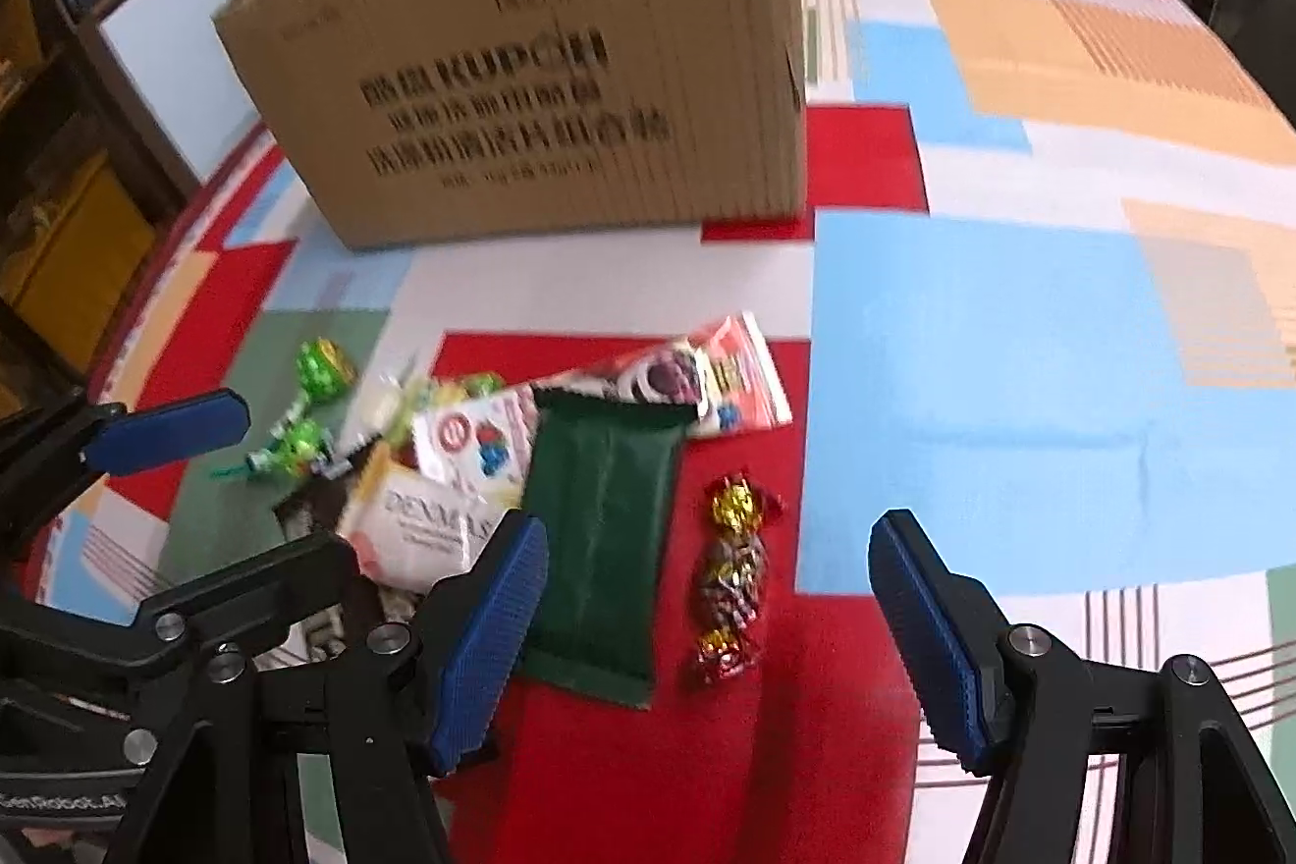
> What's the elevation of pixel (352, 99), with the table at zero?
about 3.6 inches
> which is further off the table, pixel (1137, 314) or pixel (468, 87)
pixel (468, 87)
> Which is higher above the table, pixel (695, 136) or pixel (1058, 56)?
pixel (695, 136)
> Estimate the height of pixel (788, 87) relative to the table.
about 2.7 inches
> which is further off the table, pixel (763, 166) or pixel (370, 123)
pixel (370, 123)
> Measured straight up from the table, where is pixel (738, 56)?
about 3.3 inches
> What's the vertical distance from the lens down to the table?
about 7.0 inches
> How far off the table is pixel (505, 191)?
about 1.2 inches
